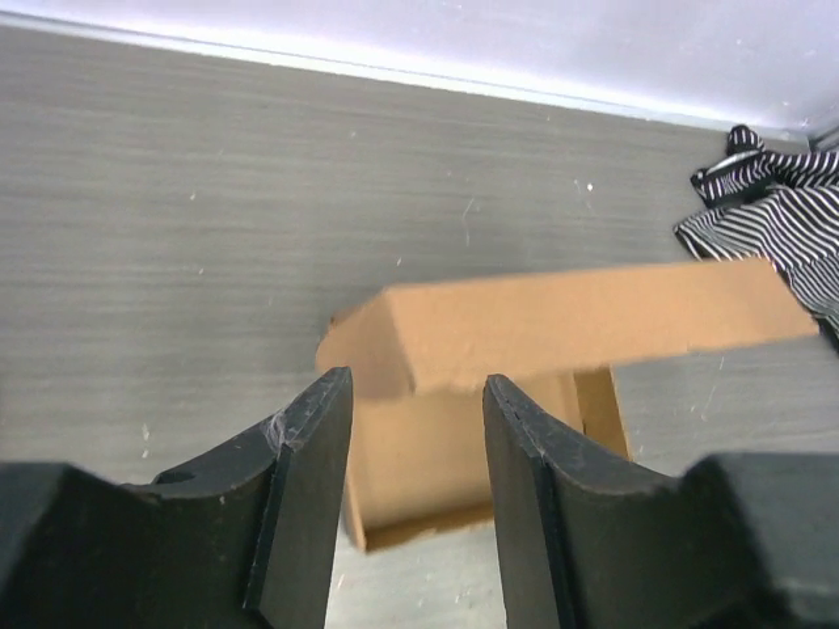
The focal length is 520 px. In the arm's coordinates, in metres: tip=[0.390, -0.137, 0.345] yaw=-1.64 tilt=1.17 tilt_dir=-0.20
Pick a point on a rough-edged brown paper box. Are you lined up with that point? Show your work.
Rough-edged brown paper box: at (421, 346)
Going straight down, the gripper lands at: (307, 429)
Error right in the picture: about 0.025 m
Error up in the picture: about 0.025 m
Picture right, in the arm's axes = (cos(yaw), sin(yaw)) = (cos(-1.64), sin(-1.64)) = (-0.069, -0.998)
Picture up, in the arm's axes = (-sin(yaw), cos(yaw)) = (0.998, -0.069)
Move = error right * picture right + error up * picture up = 0.025 * (-0.069, -0.998) + 0.025 * (0.998, -0.069) = (0.023, -0.027) m
Goal = tip + move = (0.390, -0.137) + (0.023, -0.027) = (0.413, -0.164) m
Distance to move = sqrt(0.023^2 + (-0.027)^2) = 0.035 m
Lined up (within 0.02 m)? 0.035 >= 0.02, so no
